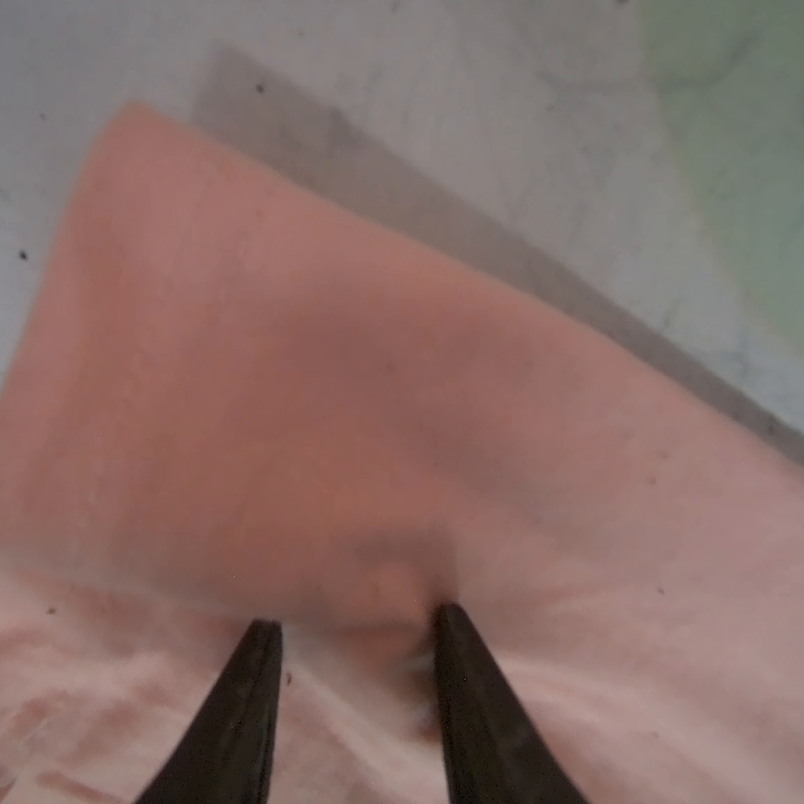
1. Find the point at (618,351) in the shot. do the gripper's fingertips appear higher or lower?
lower
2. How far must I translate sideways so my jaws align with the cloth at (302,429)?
1.0 cm left
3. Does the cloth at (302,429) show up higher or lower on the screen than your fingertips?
higher
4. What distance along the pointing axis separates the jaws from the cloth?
0.9 cm
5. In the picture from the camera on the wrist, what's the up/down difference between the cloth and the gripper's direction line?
4.2 cm up
